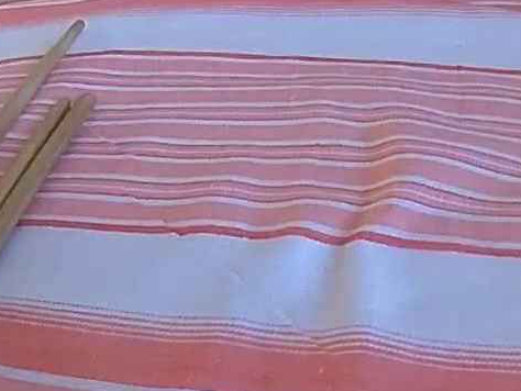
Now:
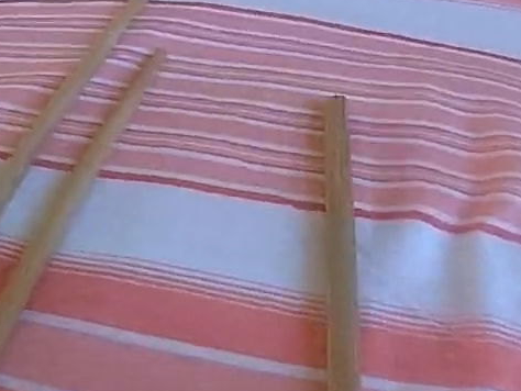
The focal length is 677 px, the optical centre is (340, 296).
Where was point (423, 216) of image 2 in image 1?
[304, 232]
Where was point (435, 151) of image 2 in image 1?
[324, 166]
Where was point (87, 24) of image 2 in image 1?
[7, 84]
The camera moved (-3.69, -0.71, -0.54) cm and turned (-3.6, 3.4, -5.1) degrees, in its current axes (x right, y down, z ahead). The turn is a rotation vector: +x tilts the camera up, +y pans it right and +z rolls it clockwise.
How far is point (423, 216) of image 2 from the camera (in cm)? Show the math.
Match in image 1: (304, 232)
Lens distortion: small
Without the rotation = (304, 232) rotated by (3.6, -3.4, 5.1) degrees = (271, 184)
Shift in x = 271 - 423 = -152 px
Pixels from centre = 271 - 340 = -69 px
Depth = (focal length * move right - pixels from centre * move ahead) / shift = (677 * (-3.69) - (-69) * (-0.54)) / (-152) = (-2498.13 - 37.26) / (-152) = -2535.39 / (-152) = 16.7 cm
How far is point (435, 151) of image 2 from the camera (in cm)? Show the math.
Match in image 1: (324, 166)
Lens distortion: small
Without the rotation = (324, 166) rotated by (3.6, -3.4, 5.1) degrees = (297, 118)
Shift in x = 297 - 435 = -138 px
Pixels from centre = 297 - 340 = -43 px
Depth = (focal length * move right - pixels from centre * move ahead) / shift = (677 * (-3.69) - (-43) * (-0.54)) / (-138) = (-2498.13 - 23.22) / (-138) = -2521.35 / (-138) = 18.3 cm
